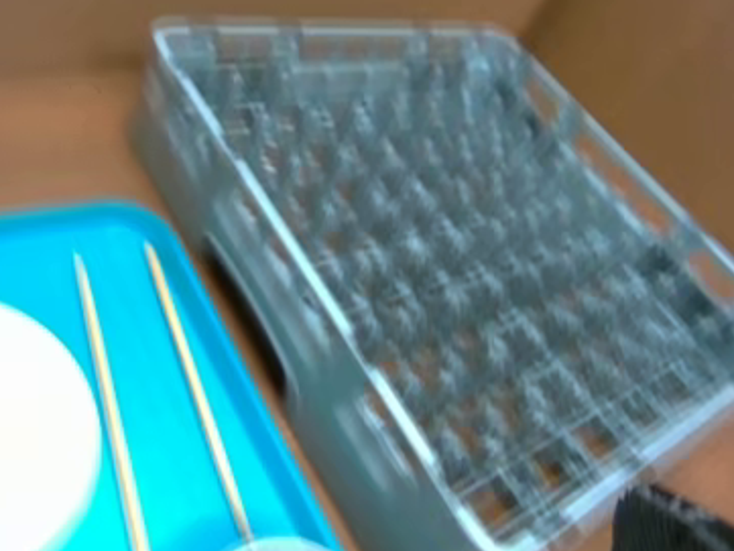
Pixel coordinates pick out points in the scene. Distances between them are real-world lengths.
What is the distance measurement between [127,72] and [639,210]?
0.583m

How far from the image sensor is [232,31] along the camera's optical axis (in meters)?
0.594

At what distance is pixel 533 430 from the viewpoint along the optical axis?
1.898ft

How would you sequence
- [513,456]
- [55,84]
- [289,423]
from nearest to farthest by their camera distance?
[289,423] → [513,456] → [55,84]

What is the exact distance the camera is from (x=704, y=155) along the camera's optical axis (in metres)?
0.923

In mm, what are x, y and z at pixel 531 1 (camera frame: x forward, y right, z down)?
(952, 229, -386)

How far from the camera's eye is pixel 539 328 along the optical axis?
2.124 ft

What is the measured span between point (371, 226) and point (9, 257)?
321mm

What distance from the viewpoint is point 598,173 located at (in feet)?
2.626

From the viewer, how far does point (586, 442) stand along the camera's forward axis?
603 millimetres

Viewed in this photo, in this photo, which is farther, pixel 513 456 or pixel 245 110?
pixel 245 110

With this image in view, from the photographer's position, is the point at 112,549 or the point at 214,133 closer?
the point at 112,549

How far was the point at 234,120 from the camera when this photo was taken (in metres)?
0.643

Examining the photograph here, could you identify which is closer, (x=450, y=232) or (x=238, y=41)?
(x=238, y=41)

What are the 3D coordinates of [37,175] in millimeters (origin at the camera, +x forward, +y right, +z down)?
(525, -275, -83)

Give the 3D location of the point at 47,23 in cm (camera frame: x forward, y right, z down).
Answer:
(55.8, -28.3, -22.4)

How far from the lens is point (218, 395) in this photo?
0.474 meters

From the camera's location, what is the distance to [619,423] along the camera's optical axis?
0.619 m

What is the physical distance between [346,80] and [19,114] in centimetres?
33.7

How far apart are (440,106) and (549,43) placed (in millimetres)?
340

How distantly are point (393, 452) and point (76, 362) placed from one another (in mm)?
213

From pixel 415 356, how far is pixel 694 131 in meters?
0.591

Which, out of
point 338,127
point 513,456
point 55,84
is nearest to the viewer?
point 513,456
